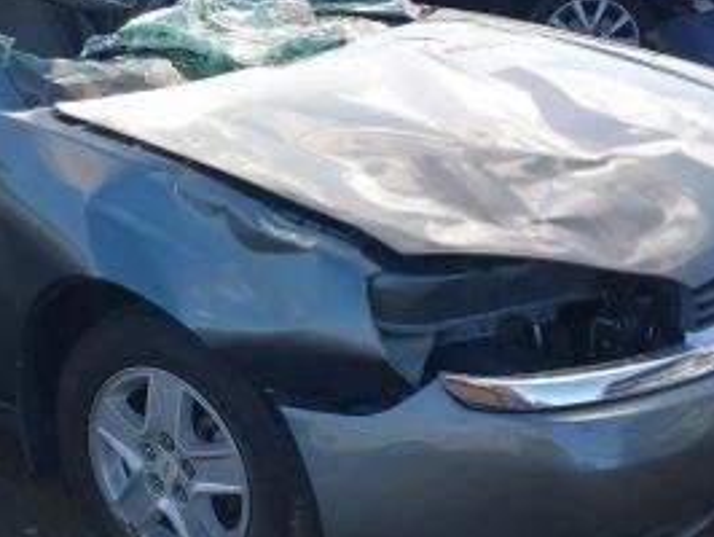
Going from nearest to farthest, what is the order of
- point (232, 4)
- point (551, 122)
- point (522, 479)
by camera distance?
1. point (522, 479)
2. point (551, 122)
3. point (232, 4)

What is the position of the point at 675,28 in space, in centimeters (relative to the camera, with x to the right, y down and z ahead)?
(149, -114, 667)

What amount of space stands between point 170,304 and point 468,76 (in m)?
1.20

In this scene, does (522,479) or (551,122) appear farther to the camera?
(551,122)

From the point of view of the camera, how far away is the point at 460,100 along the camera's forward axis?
11.4ft

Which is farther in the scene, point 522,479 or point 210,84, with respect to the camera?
point 210,84

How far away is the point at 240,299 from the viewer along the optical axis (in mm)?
2788

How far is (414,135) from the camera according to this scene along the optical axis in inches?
127

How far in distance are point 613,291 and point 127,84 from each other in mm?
1339

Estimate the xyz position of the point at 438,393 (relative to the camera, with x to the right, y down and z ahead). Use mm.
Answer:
(153, 238, 2692)

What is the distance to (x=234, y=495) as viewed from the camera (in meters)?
2.99

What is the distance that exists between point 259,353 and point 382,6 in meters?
1.97

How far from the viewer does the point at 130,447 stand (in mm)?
3120

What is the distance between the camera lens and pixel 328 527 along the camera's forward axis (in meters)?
2.79

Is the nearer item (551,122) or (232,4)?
(551,122)

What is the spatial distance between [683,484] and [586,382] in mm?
293

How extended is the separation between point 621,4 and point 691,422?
4.38 m

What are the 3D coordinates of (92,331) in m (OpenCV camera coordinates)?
(-0.60, 0.15, 3.09)

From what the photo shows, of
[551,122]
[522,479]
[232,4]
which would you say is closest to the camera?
[522,479]

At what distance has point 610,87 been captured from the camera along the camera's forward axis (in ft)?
12.1

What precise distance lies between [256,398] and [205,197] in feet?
1.43

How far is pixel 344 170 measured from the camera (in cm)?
300

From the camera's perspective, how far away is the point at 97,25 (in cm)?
404
